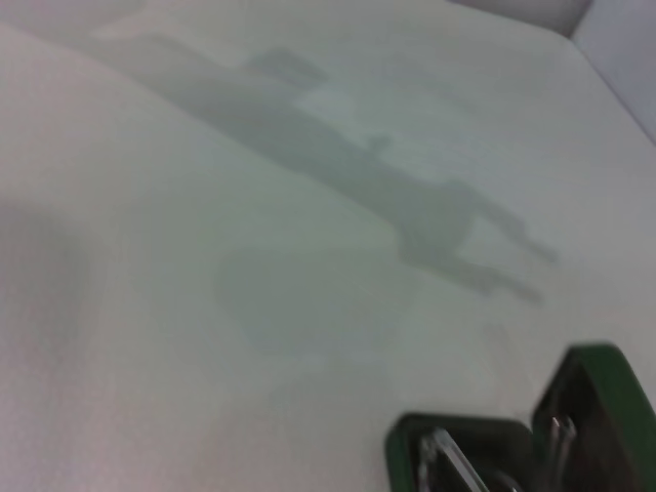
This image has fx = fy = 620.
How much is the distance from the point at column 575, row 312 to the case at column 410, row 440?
16.6 centimeters
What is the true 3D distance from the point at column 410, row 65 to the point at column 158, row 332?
35.7 centimeters
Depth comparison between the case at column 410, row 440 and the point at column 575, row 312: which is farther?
The point at column 575, row 312
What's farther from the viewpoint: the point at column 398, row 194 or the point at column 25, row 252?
The point at column 398, row 194
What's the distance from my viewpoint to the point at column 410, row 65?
52.6 centimeters
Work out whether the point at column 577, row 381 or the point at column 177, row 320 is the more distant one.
The point at column 177, row 320
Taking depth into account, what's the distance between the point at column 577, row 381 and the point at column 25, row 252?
22.3 centimeters
